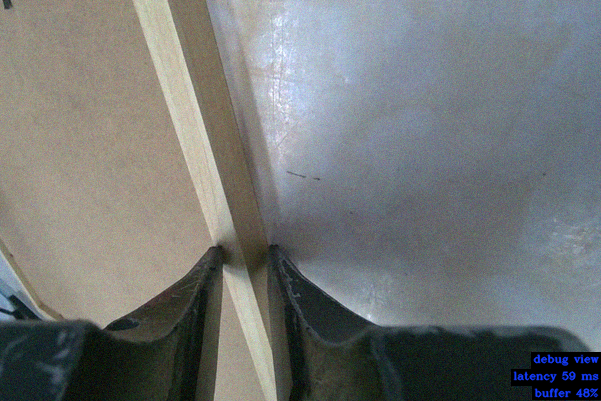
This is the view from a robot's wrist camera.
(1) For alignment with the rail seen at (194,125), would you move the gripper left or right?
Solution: left
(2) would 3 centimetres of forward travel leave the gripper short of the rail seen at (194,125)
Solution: No.
